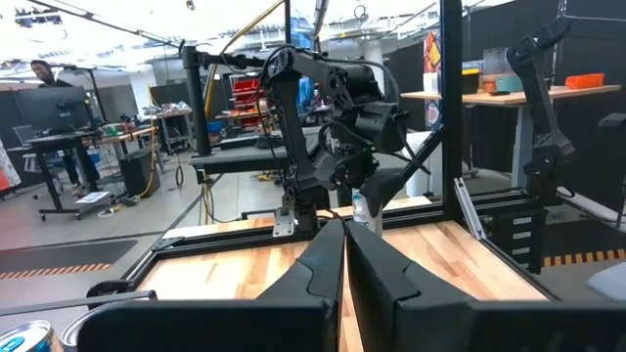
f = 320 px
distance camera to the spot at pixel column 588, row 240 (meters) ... 2.28
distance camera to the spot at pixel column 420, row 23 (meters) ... 4.56
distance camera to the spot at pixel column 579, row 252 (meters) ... 2.14
